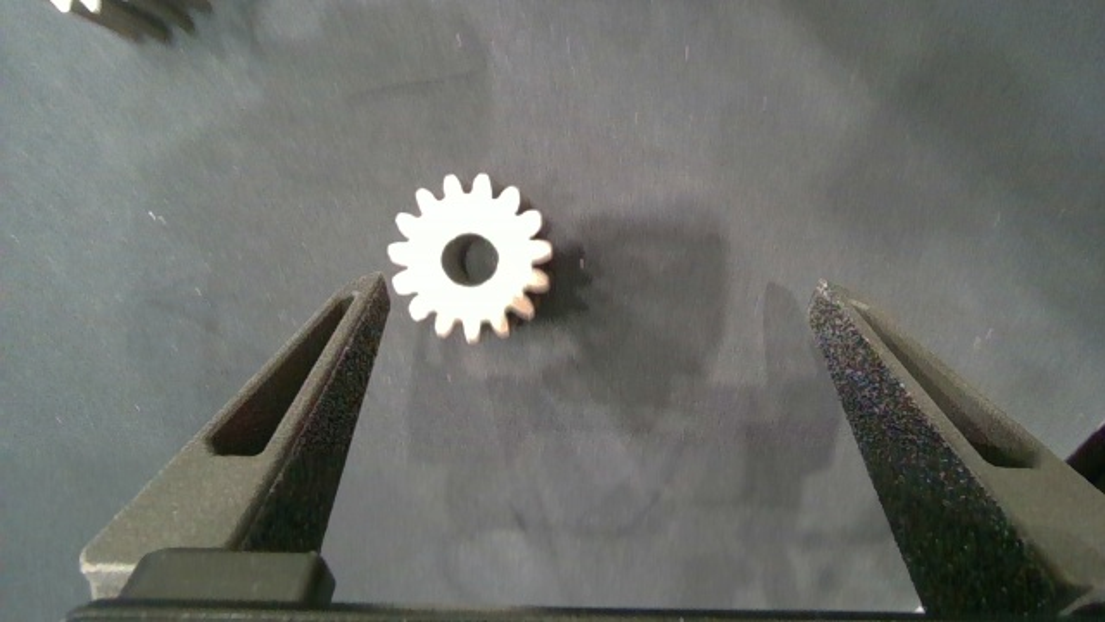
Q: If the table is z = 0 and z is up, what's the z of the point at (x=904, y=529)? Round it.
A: about 8 centimetres
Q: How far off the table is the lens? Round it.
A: about 17 centimetres
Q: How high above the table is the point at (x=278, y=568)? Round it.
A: about 11 centimetres
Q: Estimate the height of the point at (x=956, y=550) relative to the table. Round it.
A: about 9 centimetres
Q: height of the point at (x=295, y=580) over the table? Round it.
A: about 11 centimetres
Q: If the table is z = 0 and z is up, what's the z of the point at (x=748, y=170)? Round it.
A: about 0 centimetres
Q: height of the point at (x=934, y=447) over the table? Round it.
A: about 8 centimetres
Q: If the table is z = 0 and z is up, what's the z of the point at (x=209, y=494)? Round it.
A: about 10 centimetres
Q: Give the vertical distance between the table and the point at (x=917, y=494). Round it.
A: about 8 centimetres
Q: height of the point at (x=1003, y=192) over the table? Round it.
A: about 0 centimetres
